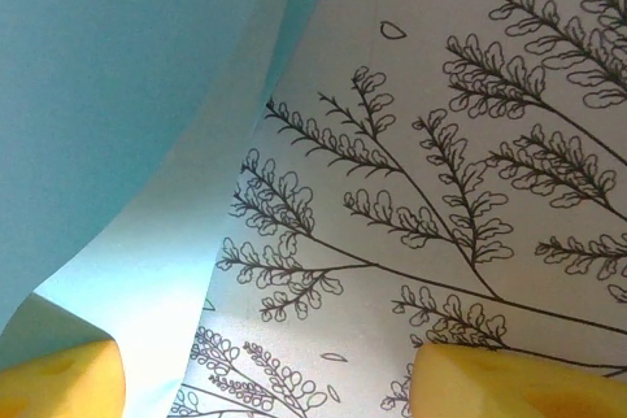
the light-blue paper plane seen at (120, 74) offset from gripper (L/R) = left 2.9 centimetres
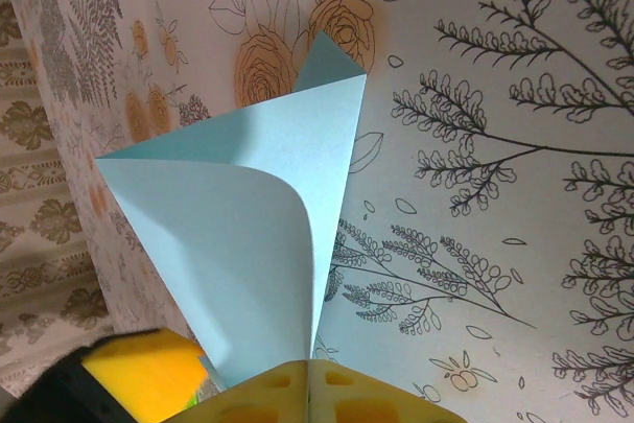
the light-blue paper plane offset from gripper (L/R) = left 2.0 centimetres
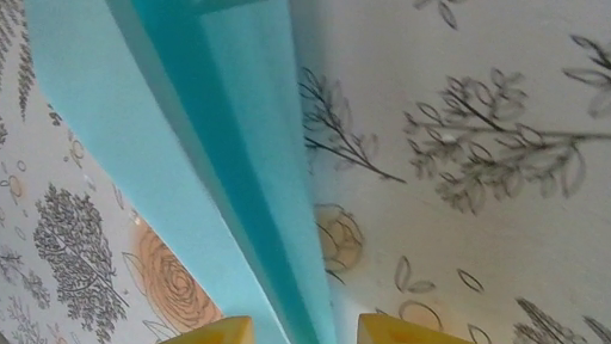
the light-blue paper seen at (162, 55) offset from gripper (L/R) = left 3.3 centimetres
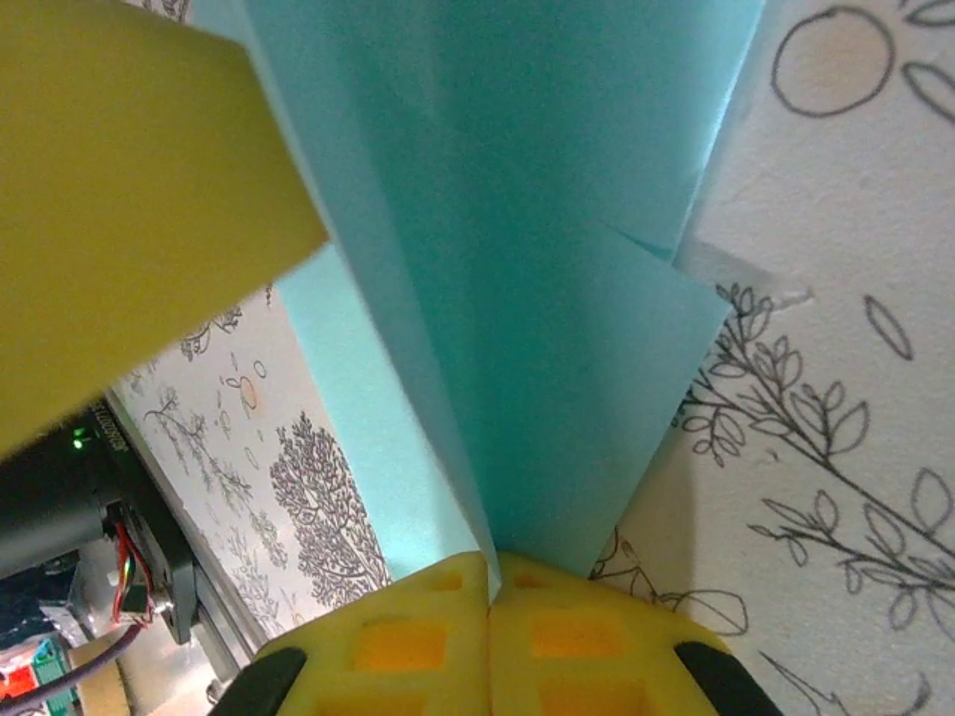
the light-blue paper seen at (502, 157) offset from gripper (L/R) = right 0.1 centimetres
